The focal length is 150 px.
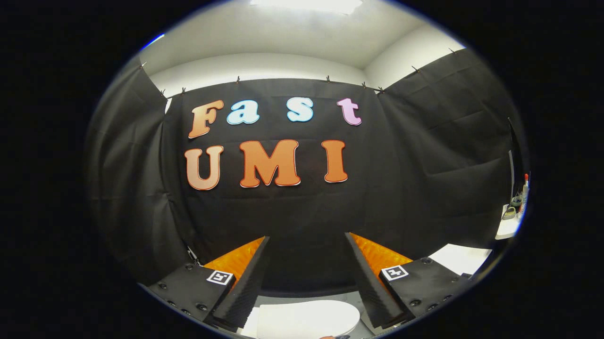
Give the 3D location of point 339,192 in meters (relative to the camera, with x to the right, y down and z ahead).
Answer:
(0.223, 0.127, 1.007)

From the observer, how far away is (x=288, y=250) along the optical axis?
35.88 inches

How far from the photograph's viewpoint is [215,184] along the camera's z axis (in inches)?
35.04

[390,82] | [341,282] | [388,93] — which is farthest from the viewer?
[390,82]

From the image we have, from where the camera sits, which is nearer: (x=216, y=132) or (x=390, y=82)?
(x=216, y=132)

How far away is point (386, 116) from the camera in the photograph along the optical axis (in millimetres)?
1323

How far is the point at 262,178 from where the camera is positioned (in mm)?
924

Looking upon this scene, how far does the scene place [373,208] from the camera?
1.028m

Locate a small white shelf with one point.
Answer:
[507,228]

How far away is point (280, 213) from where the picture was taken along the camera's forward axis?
92.0cm

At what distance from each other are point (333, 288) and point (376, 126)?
5.468ft

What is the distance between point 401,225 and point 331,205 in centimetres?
65.0

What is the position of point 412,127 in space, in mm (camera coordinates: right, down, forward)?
(938, -494, 1073)

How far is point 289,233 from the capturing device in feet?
3.013

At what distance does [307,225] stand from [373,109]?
1.360 meters

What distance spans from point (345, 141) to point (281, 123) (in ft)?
1.627

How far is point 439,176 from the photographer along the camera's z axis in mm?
826

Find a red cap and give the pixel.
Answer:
(526,177)

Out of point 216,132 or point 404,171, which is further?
point 404,171
